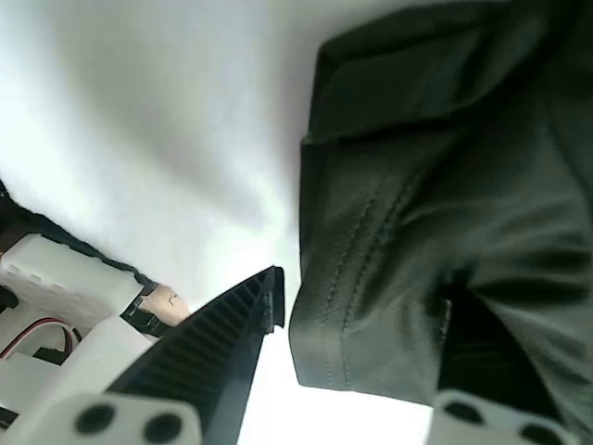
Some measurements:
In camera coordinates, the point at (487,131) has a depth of 8 cm.
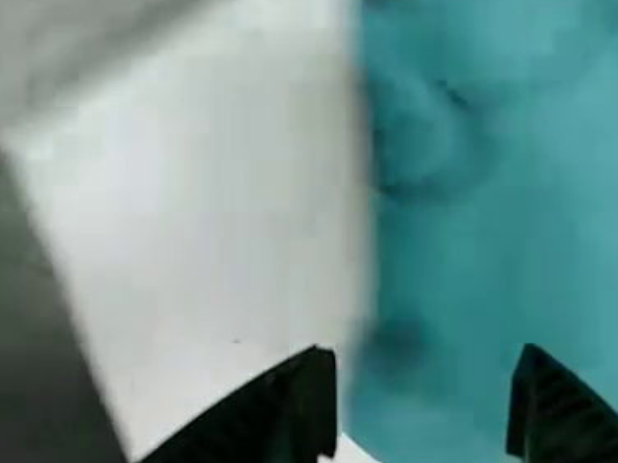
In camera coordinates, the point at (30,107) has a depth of 36 cm.
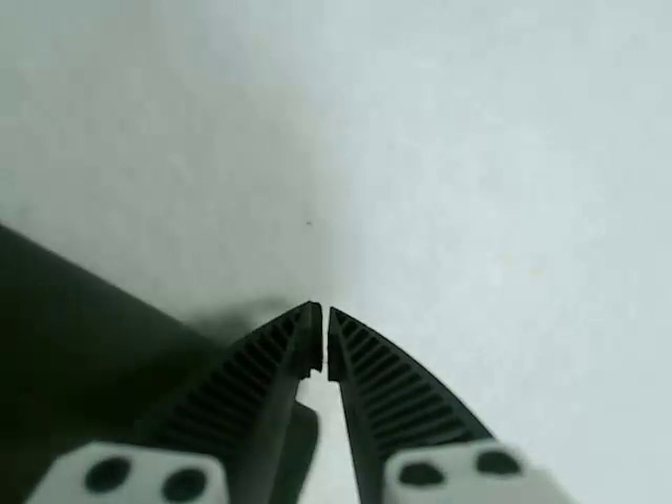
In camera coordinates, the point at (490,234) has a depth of 14 cm.
